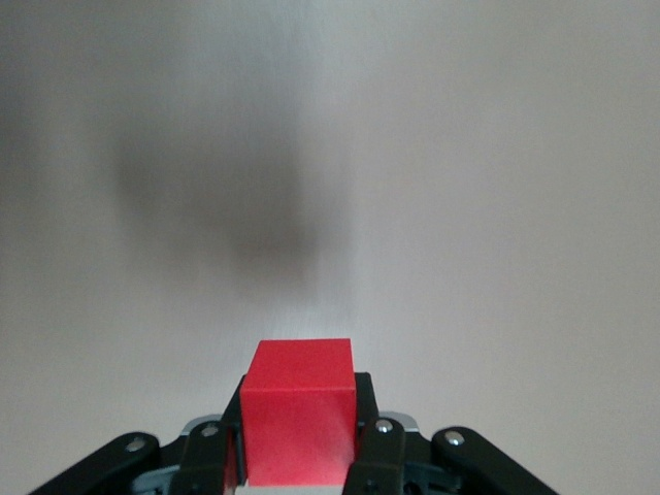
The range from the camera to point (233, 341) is 9.9 inches.
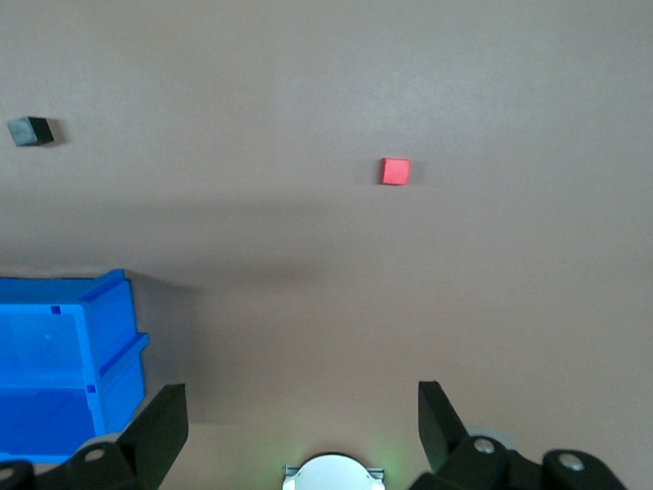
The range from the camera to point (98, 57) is 22.3 inches.
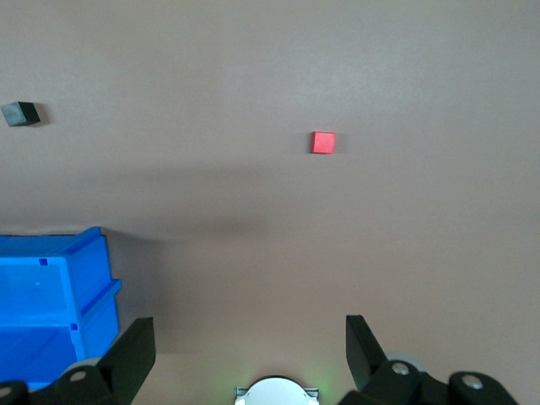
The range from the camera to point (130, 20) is 21.6 inches.
